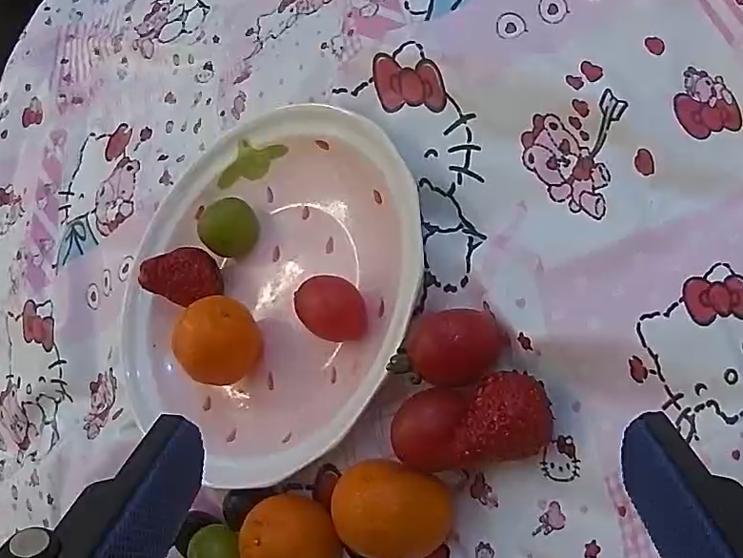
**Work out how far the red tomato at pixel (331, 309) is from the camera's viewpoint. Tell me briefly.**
The depth is 25 centimeters.

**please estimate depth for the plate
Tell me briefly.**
Looks like 30 centimeters.

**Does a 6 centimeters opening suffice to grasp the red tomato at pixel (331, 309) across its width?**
Yes

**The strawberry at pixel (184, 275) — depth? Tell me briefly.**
30 centimeters from the camera.

